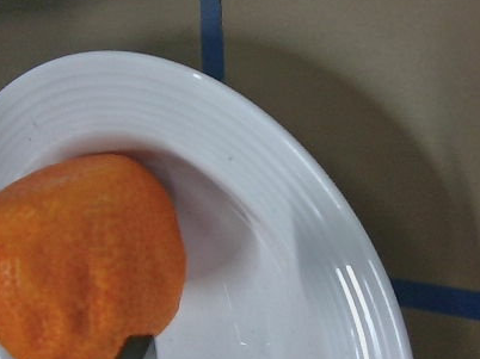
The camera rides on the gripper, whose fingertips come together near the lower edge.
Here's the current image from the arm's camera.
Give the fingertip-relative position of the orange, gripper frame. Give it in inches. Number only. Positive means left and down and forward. 3.1, -0.9, 0.6
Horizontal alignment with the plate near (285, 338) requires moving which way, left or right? left
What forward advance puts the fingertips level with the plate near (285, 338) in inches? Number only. 1.7
